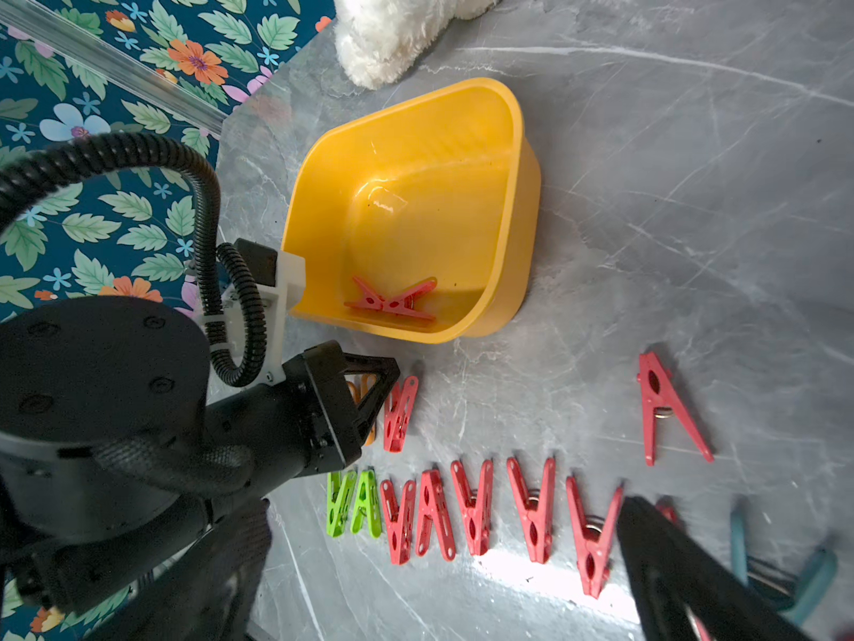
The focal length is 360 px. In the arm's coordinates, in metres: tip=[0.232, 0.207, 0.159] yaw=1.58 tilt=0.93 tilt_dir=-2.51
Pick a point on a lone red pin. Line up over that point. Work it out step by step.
Lone red pin: at (663, 404)
Where the gripper would land: (594, 460)
Error right in the picture ~ 0.039 m
Error up in the picture ~ 0.031 m
Picture right, in the arm's axes = (cos(yaw), sin(yaw)) = (cos(1.58), sin(1.58)) = (-0.009, 1.000)
Picture up, in the arm's axes = (-sin(yaw), cos(yaw)) = (-1.000, -0.009)
Move = error right * picture right + error up * picture up = 0.039 * (-0.009, 1.000) + 0.031 * (-1.000, -0.009) = (-0.031, 0.039) m
Goal = tip + move = (0.232, 0.207) + (-0.031, 0.039) = (0.201, 0.246) m
Length of the move = sqrt((-0.031)**2 + 0.039**2) = 0.050 m
Lined up before moving (within 0.02 m)? 0.050 >= 0.02, so no
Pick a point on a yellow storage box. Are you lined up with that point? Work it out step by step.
Yellow storage box: at (432, 182)
Where the gripper would land: (594, 460)
Error right in the picture ~ -0.111 m
Error up in the picture ~ 0.208 m
Picture right, in the arm's axes = (cos(yaw), sin(yaw)) = (cos(1.58), sin(1.58)) = (-0.009, 1.000)
Picture up, in the arm's axes = (-sin(yaw), cos(yaw)) = (-1.000, -0.009)
Move = error right * picture right + error up * picture up = -0.111 * (-0.009, 1.000) + 0.208 * (-1.000, -0.009) = (-0.207, -0.113) m
Goal = tip + move = (0.232, 0.207) + (-0.207, -0.113) = (0.025, 0.094) m
Length of the move = sqrt((-0.207)**2 + (-0.113)**2) = 0.236 m
Lined up (within 0.02 m)? 0.236 >= 0.02, so no
